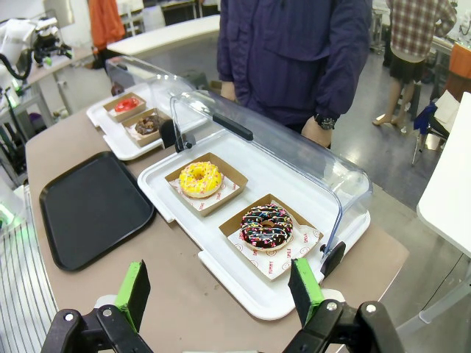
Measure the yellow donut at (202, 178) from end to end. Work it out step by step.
True size ~ 9.0 cm
Edges: (179, 179), (221, 179)
Apparent size = 221 - 179 = 42 px
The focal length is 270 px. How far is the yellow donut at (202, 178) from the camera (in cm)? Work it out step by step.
Distance = focal length * true size / apparent size = 270 * 9.0 / 42 = 57.9 cm
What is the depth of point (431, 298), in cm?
107.3
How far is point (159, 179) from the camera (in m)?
0.608
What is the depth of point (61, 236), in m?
0.514
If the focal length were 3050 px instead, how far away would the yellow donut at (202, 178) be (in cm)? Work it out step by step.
Distance = focal length * true size / apparent size = 3050 * 9.0 / 42 = 653.6 cm
